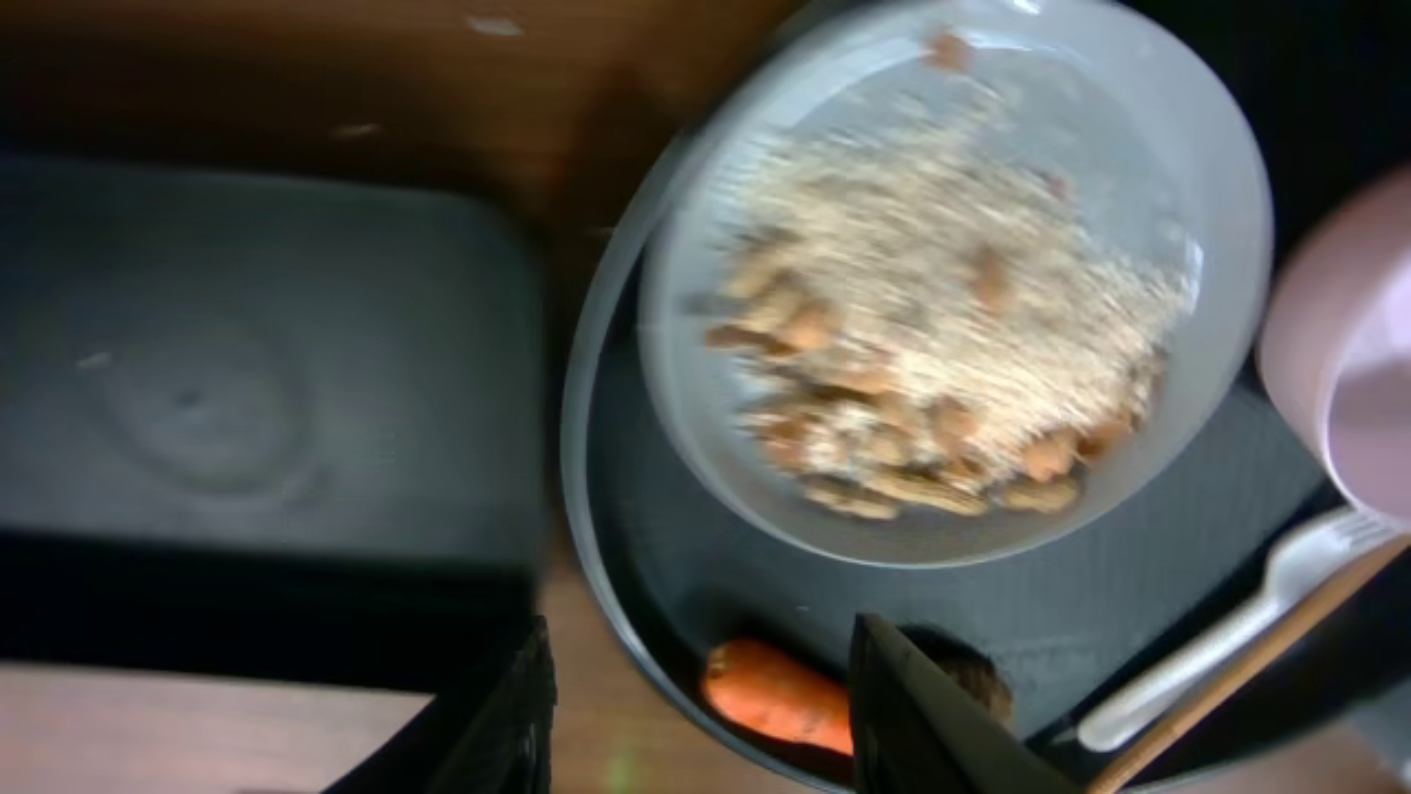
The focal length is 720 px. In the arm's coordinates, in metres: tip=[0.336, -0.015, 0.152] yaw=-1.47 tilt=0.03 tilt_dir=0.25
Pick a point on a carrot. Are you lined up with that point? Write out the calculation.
Carrot: at (772, 695)
Where the gripper would land: (708, 315)
Gap right in the image ≈ 0.027 m
Gap up in the image ≈ -0.154 m
Image right, in the arm's axes = (cos(yaw), sin(yaw)) = (cos(-1.47), sin(-1.47)) = (0.101, -0.995)
Image up, in the arm's axes = (-sin(yaw), cos(yaw)) = (0.995, 0.101)
Move = gap right × image right + gap up × image up = 0.027 × (0.101, -0.995) + (-0.154) × (0.995, 0.101) = (-0.151, -0.042) m
Goal = tip + move = (0.336, -0.015) + (-0.151, -0.042) = (0.185, -0.057) m
Distance to move = √((-0.151)² + (-0.042)²) = 0.157 m
Lined up (within 0.02 m)? 0.157 ≥ 0.02, so no
